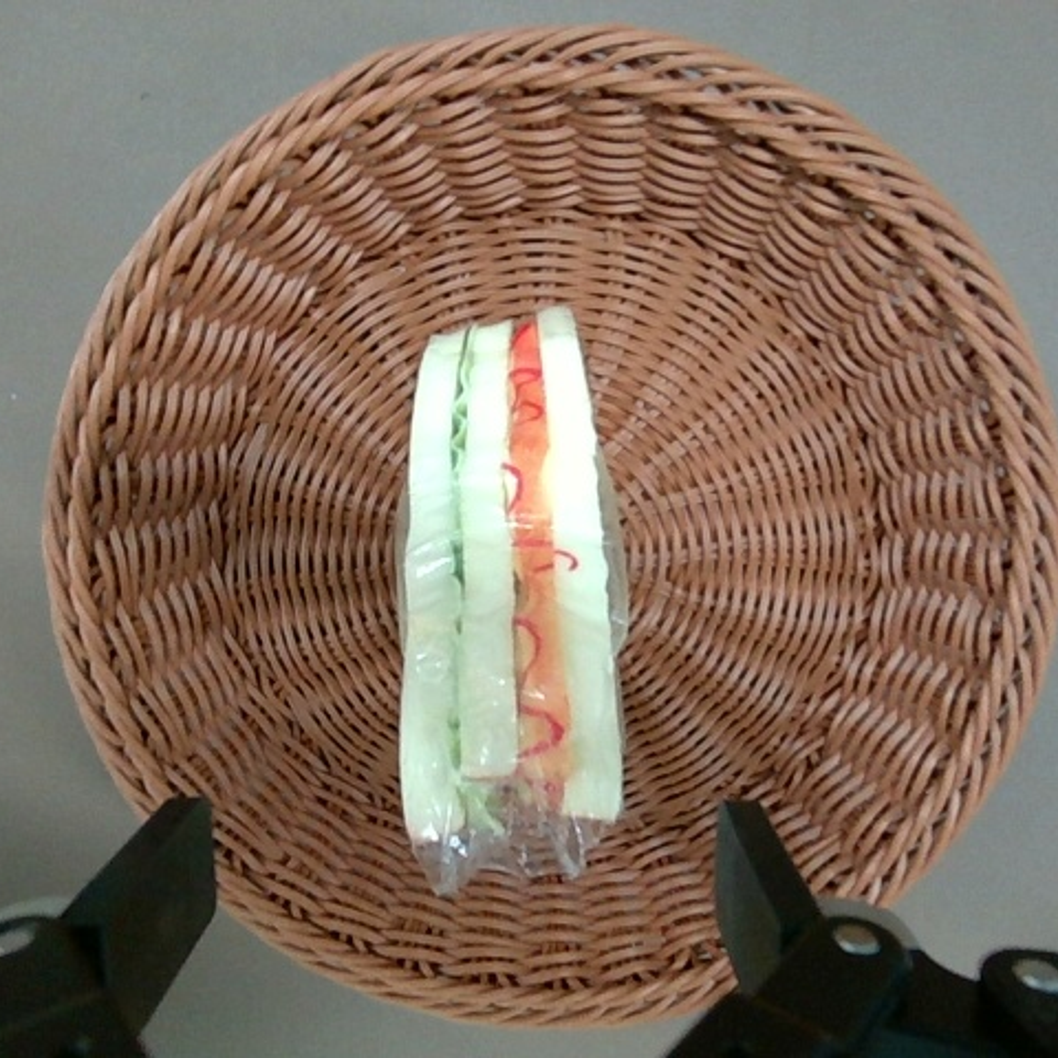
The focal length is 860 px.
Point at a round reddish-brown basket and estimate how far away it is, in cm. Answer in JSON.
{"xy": [829, 439], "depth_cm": 27.6}
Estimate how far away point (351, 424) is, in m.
0.273
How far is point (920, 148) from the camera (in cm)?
27.6
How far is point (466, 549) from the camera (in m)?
0.204
